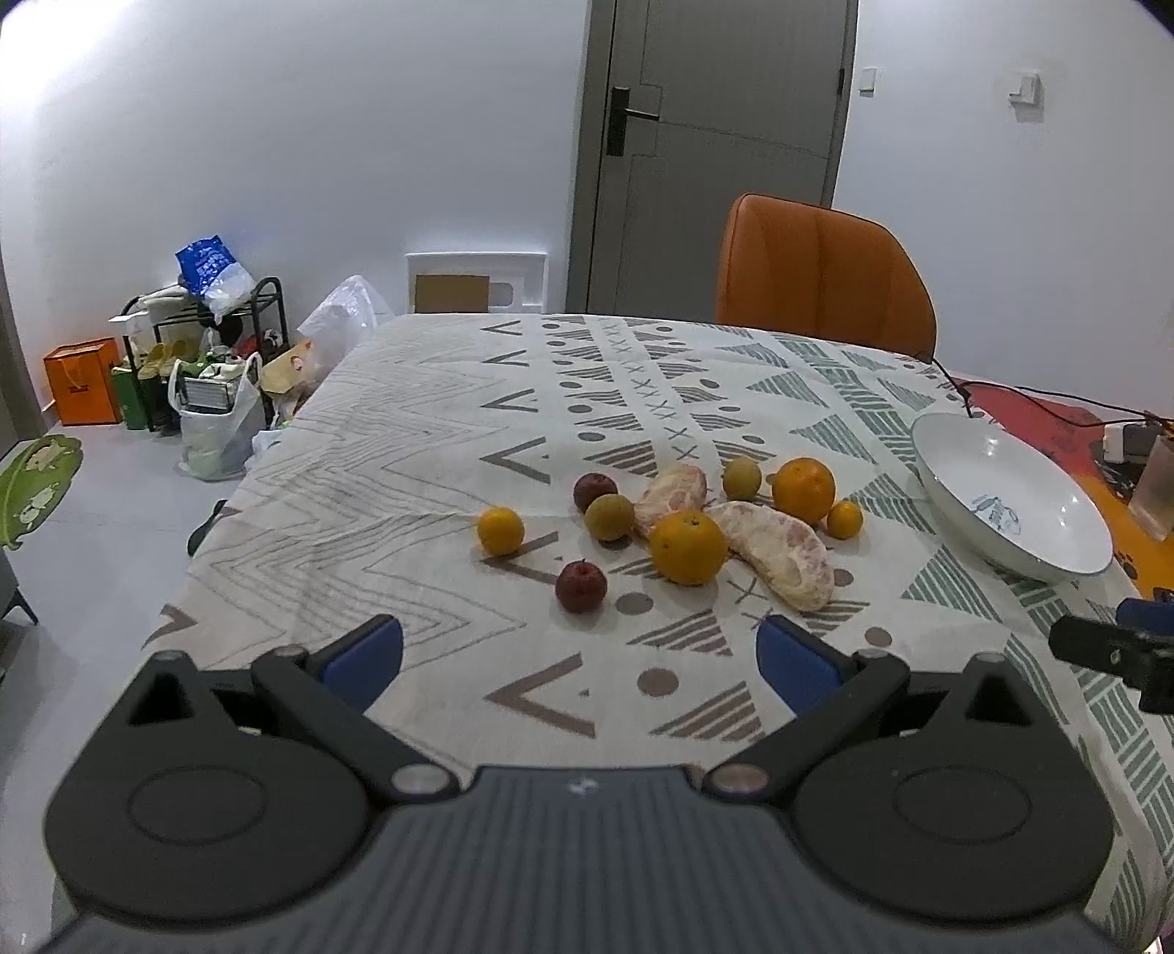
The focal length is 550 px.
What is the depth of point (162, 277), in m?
1.455
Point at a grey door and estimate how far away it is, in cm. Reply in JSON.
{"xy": [712, 147], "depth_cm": 146.5}
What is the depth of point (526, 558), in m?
0.284
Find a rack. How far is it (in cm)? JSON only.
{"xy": [275, 310], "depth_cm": 159.8}
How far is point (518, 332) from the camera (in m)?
0.541
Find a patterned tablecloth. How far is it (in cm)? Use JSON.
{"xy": [441, 456], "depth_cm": 34.5}
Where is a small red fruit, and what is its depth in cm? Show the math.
Position in the image: (582, 585)
Edge pixels: (581, 560), (581, 614)
Span in the image = 614 - 560 = 54 px
True span ≈ 2.6 cm
Depth = focal length × true span / span in the image = 550 × 2.6 / 54 = 26.5 cm
